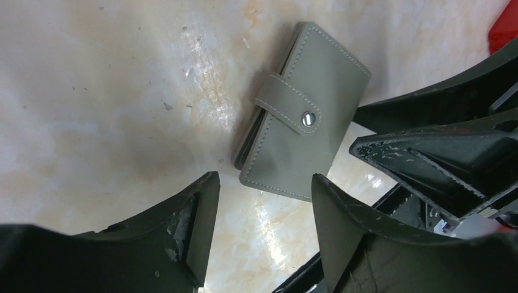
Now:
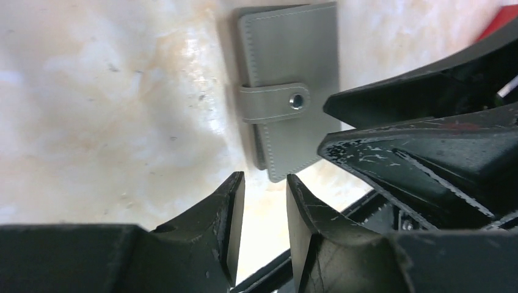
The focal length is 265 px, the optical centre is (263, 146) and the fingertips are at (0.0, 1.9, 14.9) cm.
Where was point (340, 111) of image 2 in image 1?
[365, 120]
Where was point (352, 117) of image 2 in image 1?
[374, 125]
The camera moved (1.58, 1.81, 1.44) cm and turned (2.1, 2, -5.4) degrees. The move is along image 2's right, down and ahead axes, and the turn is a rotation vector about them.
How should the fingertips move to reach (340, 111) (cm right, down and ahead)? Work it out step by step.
Match in image 1: (365, 120)
Lens distortion: small
Corrected for the turn = (365, 120) rotated by (-2.1, -2, 5.4) degrees = (356, 139)
Parallax in y = 139 − 111 = 28 px
Pixels from centre = 139 − 146 = -7 px
Depth = (focal length × move down − pixels from centre × move ahead) ÷ parallax = (265 × 1.81 − (-7) × 1.44) ÷ 28 = (479.65 − (-10.08)) ÷ 28 = 489.73 ÷ 28 = 17.5 cm
Right of the camera = (x − centre x) × depth ÷ focal length = (340 − 263) × 17.5 ÷ 265 = 5.1 cm
Down from the camera = (y − centre y) × depth ÷ focal length = (111 − 146) × 17.5 ÷ 265 = -2.3 cm
Offset = (right, down, depth) − fingertips = (5.1, -2.3, 17.5) − (0.0, 1.9, 14.9) = (5.1, -4.2, 2.6) cm
Between the fingers? no
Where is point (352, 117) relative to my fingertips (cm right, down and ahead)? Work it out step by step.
Match in image 1: (374, 125)
Lens distortion: small
Corrected for the turn = (374, 125) rotated by (-2.1, -2, 5.4) degrees = (364, 145)
Parallax in y = 145 − 117 = 28 px
Pixels from centre = 145 − 146 = -1 px
Depth = (focal length × move down − pixels from centre × move ahead) ÷ parallax = (265 × 1.81 − (-1) × 1.44) ÷ 28 = (479.65 − (-1.44)) ÷ 28 = 481.09 ÷ 28 = 17.2 cm
Right of the camera = (x − centre x) × depth ÷ focal length = (352 − 263) × 17.2 ÷ 265 = 5.8 cm
Down from the camera = (y − centre y) × depth ÷ focal length = (117 − 146) × 17.2 ÷ 265 = -1.9 cm
Offset = (right, down, depth) − fingertips = (5.8, -1.9, 17.2) − (0.0, 1.9, 14.9) = (5.8, -3.8, 2.3) cm
Between the fingers? no
